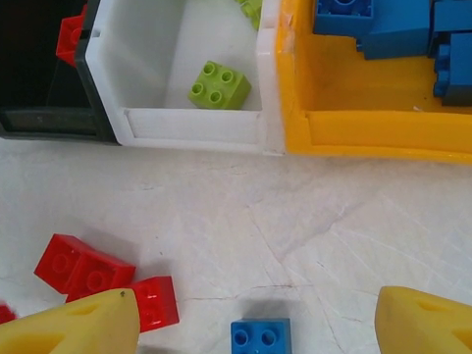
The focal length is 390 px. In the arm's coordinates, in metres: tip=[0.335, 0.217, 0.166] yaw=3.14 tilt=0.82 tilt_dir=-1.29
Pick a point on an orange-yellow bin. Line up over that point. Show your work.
Orange-yellow bin: at (382, 132)
Spot straight below the gripper: (328, 296)
Gap right in the image ~ 0.040 m
Gap up in the image ~ 0.083 m
Image right, in the arm's axes = (cos(yaw), sin(yaw)) = (cos(3.14), sin(3.14)) = (-1.000, 0.002)
Image up, in the arm's axes = (-sin(yaw), cos(yaw)) = (-0.002, -1.000)
Move = gap right * image right + gap up * image up = 0.040 * (-1.000, 0.002) + 0.083 * (-0.002, -1.000) = (-0.040, -0.083) m
Target = tip + move = (0.335, 0.217) + (-0.040, -0.083) = (0.295, 0.134) m
Distance to move = sqrt((-0.040)**2 + (-0.083)**2) = 0.092 m
Lined up already (within 0.02 m)? 0.092 >= 0.02, so no
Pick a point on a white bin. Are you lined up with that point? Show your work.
White bin: at (151, 73)
Spot straight below the gripper: (328, 296)
Gap right in the image ~ -0.112 m
Gap up in the image ~ 0.157 m
Image right, in the arm's axes = (cos(yaw), sin(yaw)) = (cos(3.14), sin(3.14)) = (-1.000, 0.002)
Image up, in the arm's axes = (-sin(yaw), cos(yaw)) = (-0.002, -1.000)
Move = gap right * image right + gap up * image up = -0.112 * (-1.000, 0.002) + 0.157 * (-0.002, -1.000) = (0.112, -0.157) m
Target = tip + move = (0.335, 0.217) + (0.112, -0.157) = (0.447, 0.060) m
Distance to move = sqrt(0.112**2 + (-0.157)**2) = 0.193 m
Lined up (within 0.02 m)? 0.193 >= 0.02, so no
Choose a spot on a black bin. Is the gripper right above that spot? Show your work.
Black bin: at (0, 73)
Spot straight below the gripper: (328, 296)
Gap right in the image ~ -0.235 m
Gap up in the image ~ 0.169 m
Image right, in the arm's axes = (cos(yaw), sin(yaw)) = (cos(3.14), sin(3.14)) = (-1.000, 0.002)
Image up, in the arm's axes = (-sin(yaw), cos(yaw)) = (-0.002, -1.000)
Move = gap right * image right + gap up * image up = -0.235 * (-1.000, 0.002) + 0.169 * (-0.002, -1.000) = (0.235, -0.169) m
Target = tip + move = (0.335, 0.217) + (0.235, -0.169) = (0.570, 0.048) m
Distance to move = sqrt(0.235**2 + (-0.169)**2) = 0.289 m
Lined up (within 0.02 m)? 0.289 >= 0.02, so no
